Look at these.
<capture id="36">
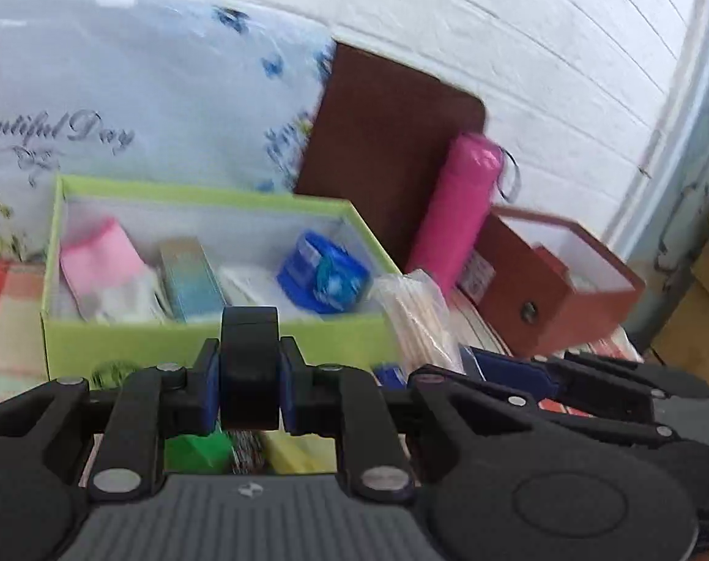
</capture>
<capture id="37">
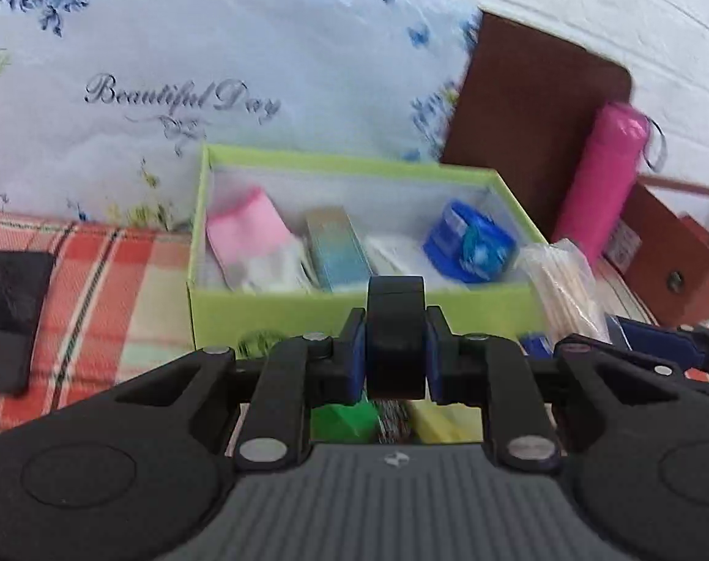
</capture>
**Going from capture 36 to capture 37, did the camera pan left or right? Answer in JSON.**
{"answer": "left"}

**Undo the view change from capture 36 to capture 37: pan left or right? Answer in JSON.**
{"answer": "right"}

